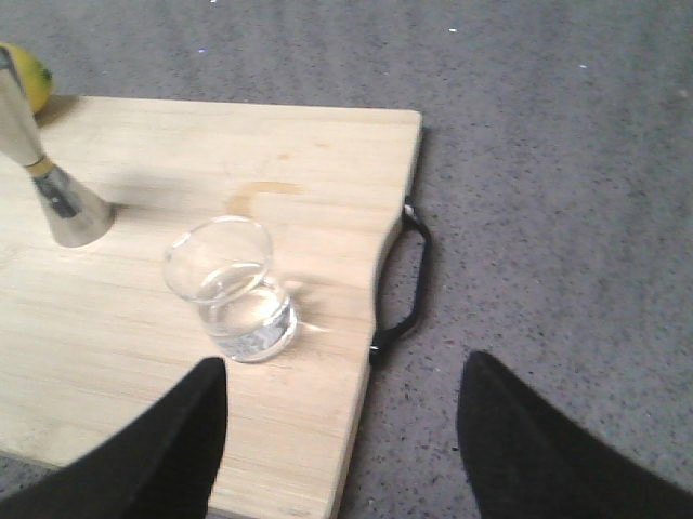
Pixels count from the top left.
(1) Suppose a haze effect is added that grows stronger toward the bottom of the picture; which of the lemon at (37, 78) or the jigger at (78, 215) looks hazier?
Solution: the jigger
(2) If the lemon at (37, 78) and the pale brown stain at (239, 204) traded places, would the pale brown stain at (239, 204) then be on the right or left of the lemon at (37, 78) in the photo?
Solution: left
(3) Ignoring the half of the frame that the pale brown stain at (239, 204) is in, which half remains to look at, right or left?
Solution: right
